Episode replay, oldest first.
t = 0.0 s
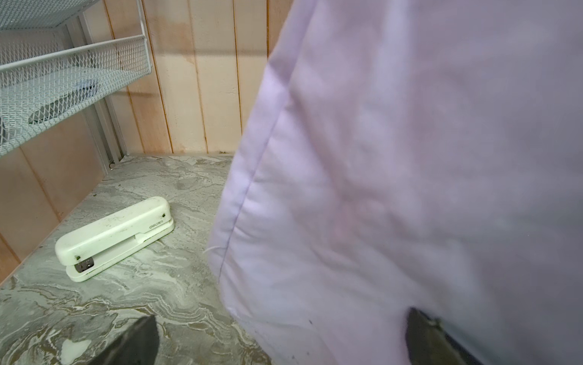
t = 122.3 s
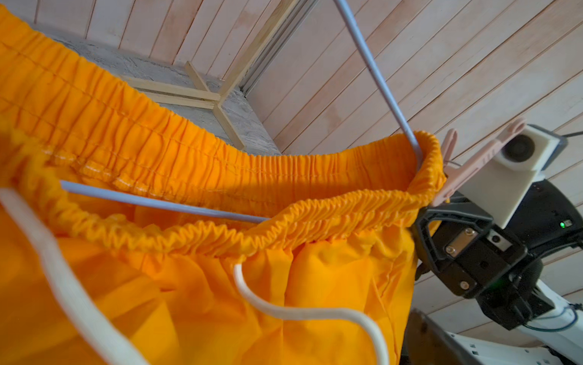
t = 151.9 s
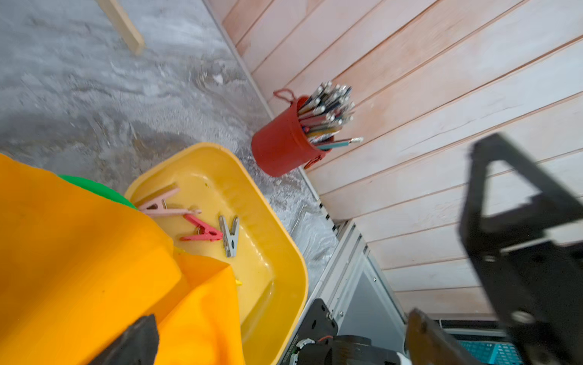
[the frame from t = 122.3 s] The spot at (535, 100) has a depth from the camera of 0.579 meters.
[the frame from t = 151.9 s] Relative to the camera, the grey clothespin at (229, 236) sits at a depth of 0.346 meters.
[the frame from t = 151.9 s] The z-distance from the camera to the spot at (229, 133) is 0.418 meters.
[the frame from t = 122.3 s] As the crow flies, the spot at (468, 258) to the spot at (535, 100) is 0.559 meters.
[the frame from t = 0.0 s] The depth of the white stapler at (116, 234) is 0.251 meters.
